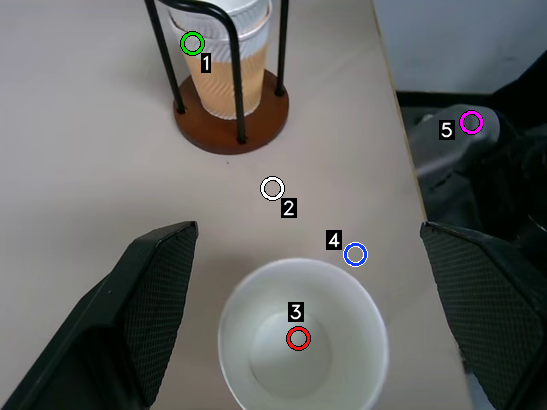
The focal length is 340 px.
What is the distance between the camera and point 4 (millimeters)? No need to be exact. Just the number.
251
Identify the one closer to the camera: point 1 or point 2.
point 1
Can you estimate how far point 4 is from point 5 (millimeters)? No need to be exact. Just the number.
297
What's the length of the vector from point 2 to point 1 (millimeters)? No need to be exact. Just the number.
119
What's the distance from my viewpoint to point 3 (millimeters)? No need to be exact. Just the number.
223
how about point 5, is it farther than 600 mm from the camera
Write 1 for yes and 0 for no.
0
